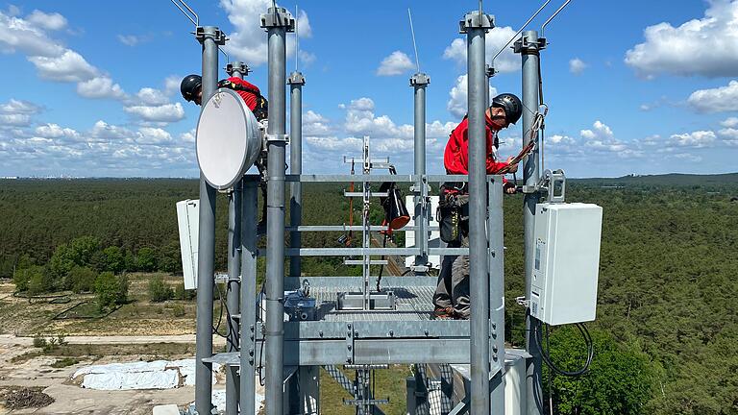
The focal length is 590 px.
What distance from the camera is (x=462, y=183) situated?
665cm

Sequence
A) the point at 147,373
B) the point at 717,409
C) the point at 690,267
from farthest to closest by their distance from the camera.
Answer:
the point at 690,267 → the point at 147,373 → the point at 717,409

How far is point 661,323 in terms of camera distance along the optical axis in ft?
124

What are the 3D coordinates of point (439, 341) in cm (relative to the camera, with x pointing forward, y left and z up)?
(576, -68, -130)

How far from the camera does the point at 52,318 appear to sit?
171 feet

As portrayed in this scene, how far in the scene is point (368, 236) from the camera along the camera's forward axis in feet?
22.7

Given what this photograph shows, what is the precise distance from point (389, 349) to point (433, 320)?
54 cm

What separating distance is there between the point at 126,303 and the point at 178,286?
24.6 feet

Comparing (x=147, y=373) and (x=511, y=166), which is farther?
(x=147, y=373)

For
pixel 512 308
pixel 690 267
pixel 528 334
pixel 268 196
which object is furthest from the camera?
pixel 690 267

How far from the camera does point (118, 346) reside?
41000 millimetres

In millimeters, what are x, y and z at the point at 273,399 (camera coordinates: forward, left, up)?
(5180, 833, -1671)

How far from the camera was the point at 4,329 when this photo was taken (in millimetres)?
48000

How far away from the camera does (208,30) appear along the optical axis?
22.4 ft

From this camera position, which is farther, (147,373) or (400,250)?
(147,373)

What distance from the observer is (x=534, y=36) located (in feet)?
19.8

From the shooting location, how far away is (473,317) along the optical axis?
5195 millimetres

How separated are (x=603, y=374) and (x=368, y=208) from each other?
24.1 m

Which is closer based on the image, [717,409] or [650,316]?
[717,409]

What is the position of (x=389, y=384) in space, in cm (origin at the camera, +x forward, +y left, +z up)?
(3112, -108, -928)

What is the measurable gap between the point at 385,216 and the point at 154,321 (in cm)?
4790

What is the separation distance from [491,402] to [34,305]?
63.2 meters

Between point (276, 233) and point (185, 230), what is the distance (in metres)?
2.39
